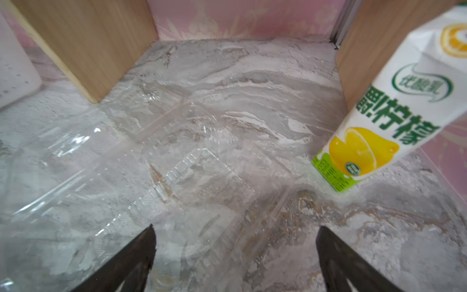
Question: Checking: how far is the white lemon-printed carton seen at (379, 114) from my camera right now?
Answer: 115 millimeters

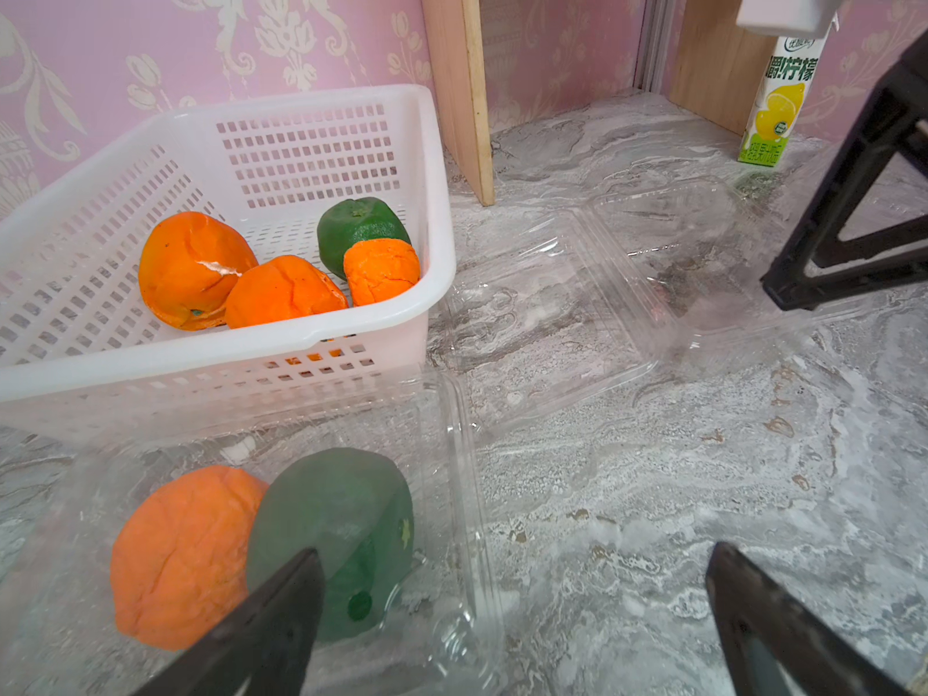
Question: Checking: how far is the white basket seen at (205, 355) from my camera right now?
Answer: 156 millimeters

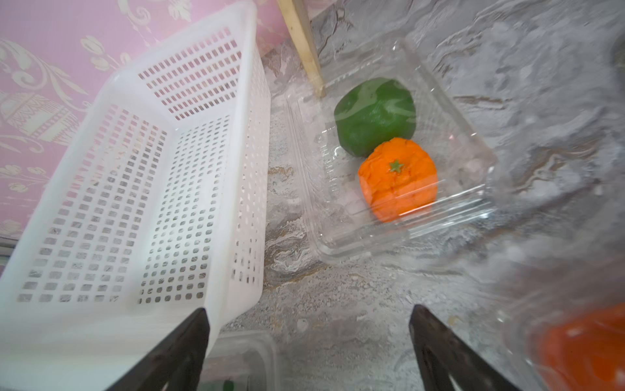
Question: Checking: how far is the white perforated basket seen at (135, 169) from my camera right now?
Answer: 325 millimeters

